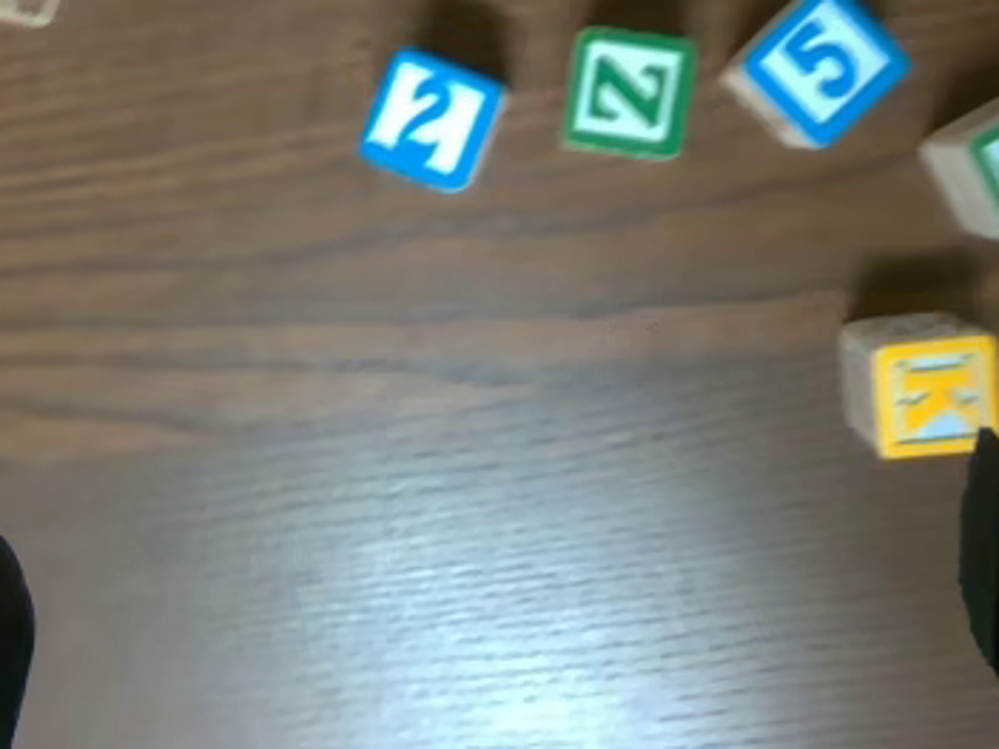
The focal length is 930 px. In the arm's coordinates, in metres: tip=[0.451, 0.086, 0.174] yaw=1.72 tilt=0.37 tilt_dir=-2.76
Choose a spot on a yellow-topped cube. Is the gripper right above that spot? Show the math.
Yellow-topped cube: at (923, 365)
Where the gripper would land: (525, 328)
Offset right in the picture ≈ 0.103 m
Offset up in the picture ≈ -0.003 m
Picture right, in the arm's axes = (cos(yaw), sin(yaw)) = (cos(1.72), sin(1.72)) = (-0.149, 0.989)
Picture up, in the arm's axes = (-sin(yaw), cos(yaw)) = (-0.989, -0.149)
Move = offset right * picture right + offset up * picture up = 0.103 * (-0.149, 0.989) + (-0.003) * (-0.989, -0.149) = (-0.012, 0.102) m
Goal = tip + move = (0.451, 0.086) + (-0.012, 0.102) = (0.439, 0.188) m
Distance to move = sqrt((-0.012)^2 + 0.102^2) = 0.103 m
Lined up (within 0.02 m)? 0.103 >= 0.02, so no
